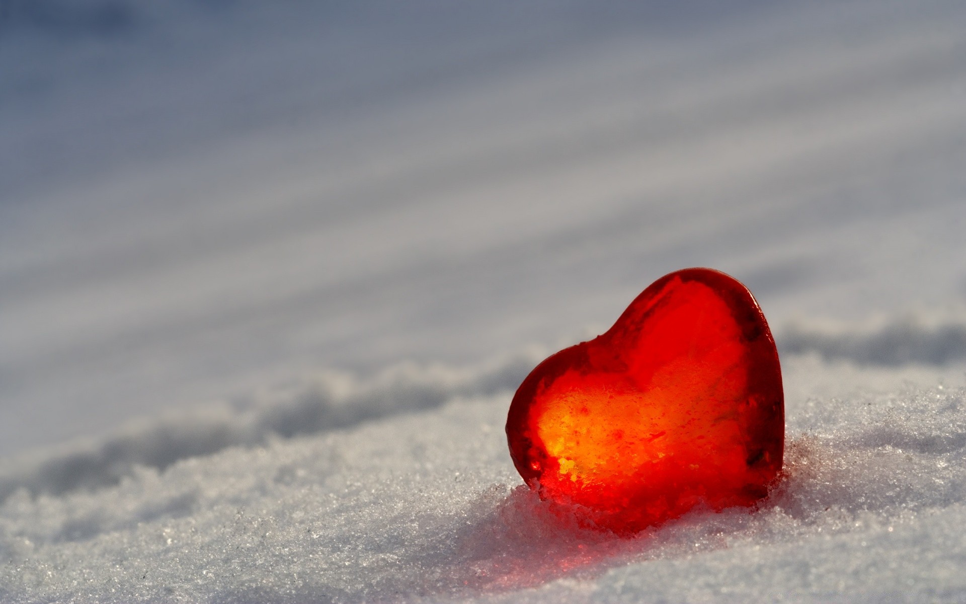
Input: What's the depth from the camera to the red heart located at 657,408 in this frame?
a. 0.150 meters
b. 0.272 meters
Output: a
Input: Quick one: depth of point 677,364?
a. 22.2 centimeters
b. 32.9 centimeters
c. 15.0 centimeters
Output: c
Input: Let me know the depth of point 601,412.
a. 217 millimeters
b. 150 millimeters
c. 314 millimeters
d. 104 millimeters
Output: b
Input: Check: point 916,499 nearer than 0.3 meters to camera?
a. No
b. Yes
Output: b
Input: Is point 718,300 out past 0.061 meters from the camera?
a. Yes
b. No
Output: a
